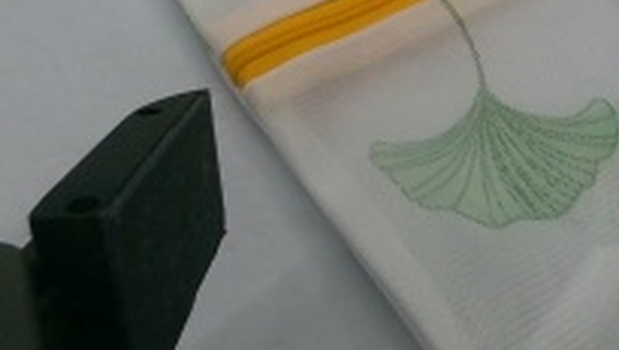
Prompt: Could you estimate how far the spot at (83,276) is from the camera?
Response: approximately 3.1 inches

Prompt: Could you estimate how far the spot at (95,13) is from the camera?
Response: approximately 7.2 inches

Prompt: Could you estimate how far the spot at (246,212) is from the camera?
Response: approximately 6.4 inches

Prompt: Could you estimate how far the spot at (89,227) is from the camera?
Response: approximately 3.0 inches

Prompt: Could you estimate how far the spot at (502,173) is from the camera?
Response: approximately 6.4 inches

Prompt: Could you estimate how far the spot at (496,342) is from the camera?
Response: approximately 5.7 inches

